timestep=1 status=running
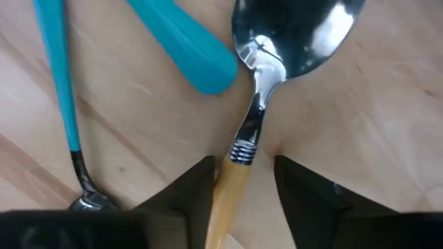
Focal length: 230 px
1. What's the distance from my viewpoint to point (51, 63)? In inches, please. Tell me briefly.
Estimated at 3.6 inches.
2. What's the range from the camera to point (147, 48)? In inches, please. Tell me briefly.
3.5 inches or so.
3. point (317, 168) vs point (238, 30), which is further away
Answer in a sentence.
Point (317, 168) is further away.
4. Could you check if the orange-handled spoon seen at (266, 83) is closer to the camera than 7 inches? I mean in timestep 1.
Yes.
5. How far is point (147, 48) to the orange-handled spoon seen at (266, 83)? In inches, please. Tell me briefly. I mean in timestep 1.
Best guess: 2.0 inches.
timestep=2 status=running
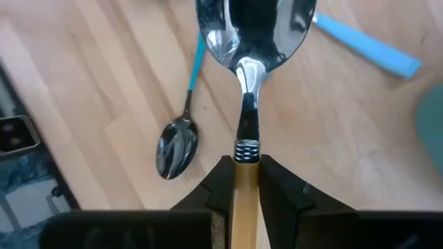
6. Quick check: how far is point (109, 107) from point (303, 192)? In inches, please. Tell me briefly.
Around 9.9 inches, point to point.
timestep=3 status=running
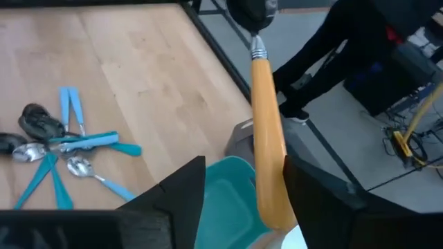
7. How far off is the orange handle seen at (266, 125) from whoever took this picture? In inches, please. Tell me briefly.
Somewhere near 4.6 inches.
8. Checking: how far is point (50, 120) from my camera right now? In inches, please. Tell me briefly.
Maybe 15.3 inches.
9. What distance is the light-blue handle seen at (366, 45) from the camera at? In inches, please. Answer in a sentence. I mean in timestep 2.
That's 7.2 inches.
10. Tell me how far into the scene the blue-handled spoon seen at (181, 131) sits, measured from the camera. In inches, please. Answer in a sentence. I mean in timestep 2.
The blue-handled spoon seen at (181, 131) sits about 8.9 inches away.
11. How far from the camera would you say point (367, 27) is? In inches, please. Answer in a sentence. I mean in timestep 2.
I'd say 7.3 inches.
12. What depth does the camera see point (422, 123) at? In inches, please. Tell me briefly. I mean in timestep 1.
Around 3.7 inches.
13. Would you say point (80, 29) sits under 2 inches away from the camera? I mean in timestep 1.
No.
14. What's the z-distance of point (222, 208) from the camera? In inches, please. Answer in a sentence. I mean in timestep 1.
I'd estimate 4.1 inches.
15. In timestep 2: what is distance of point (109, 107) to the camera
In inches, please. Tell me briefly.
Somewhere near 10.3 inches.
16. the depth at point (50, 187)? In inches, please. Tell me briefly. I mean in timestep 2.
Somewhere near 11.9 inches.
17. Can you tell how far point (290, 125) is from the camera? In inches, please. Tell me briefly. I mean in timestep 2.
Estimated at 8.4 inches.
